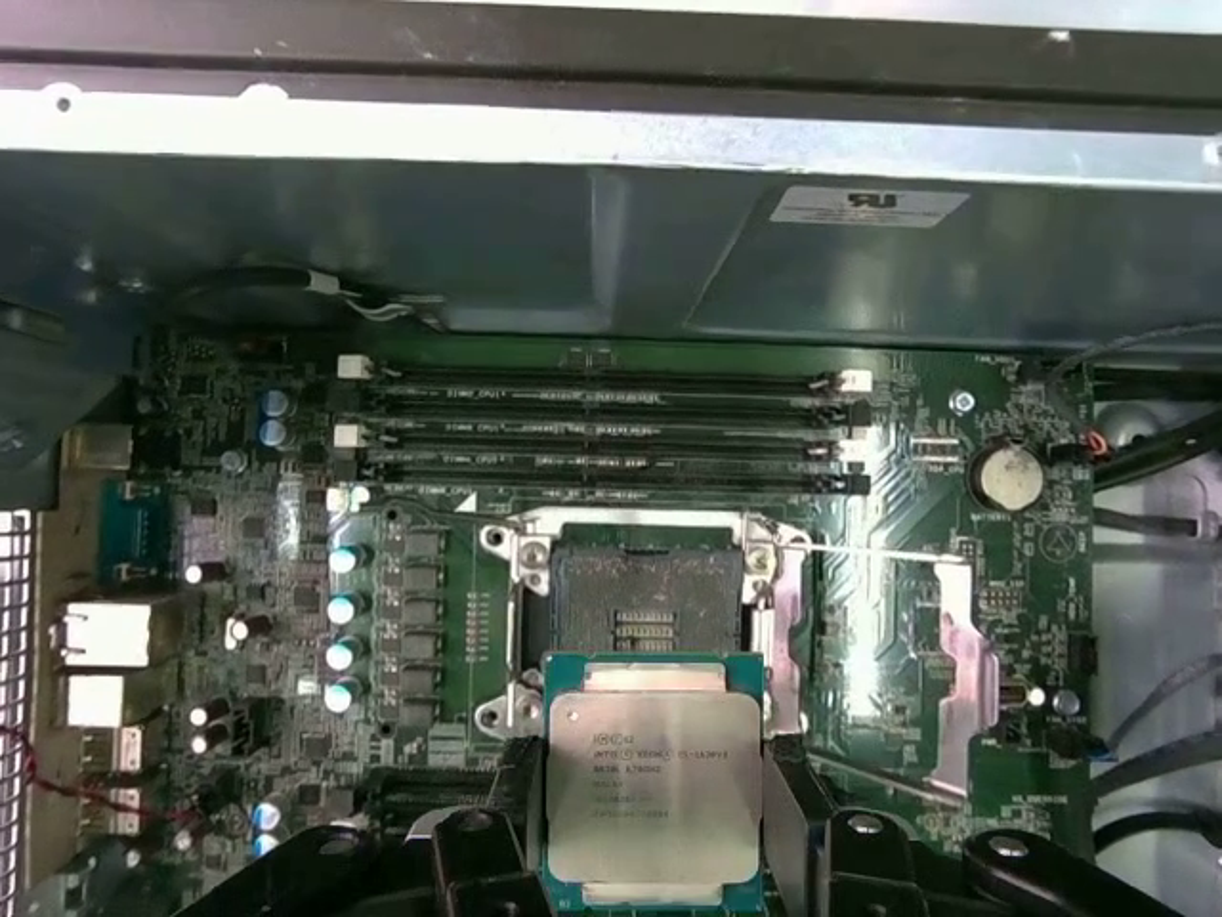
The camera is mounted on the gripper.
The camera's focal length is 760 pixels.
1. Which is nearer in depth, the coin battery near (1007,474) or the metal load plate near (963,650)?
metal load plate
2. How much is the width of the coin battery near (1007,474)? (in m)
0.02
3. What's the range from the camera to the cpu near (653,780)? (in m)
0.15
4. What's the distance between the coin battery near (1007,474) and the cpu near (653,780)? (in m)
0.15
